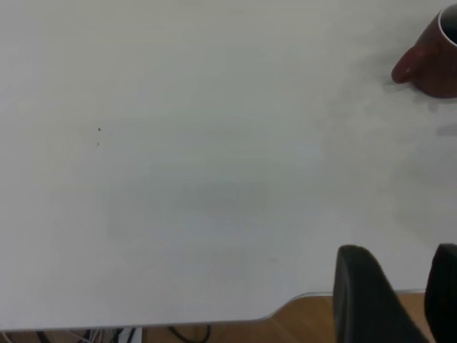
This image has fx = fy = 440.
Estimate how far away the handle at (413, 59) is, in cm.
53.6
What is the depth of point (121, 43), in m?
0.61
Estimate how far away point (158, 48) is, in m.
0.61
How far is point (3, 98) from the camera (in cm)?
56.9
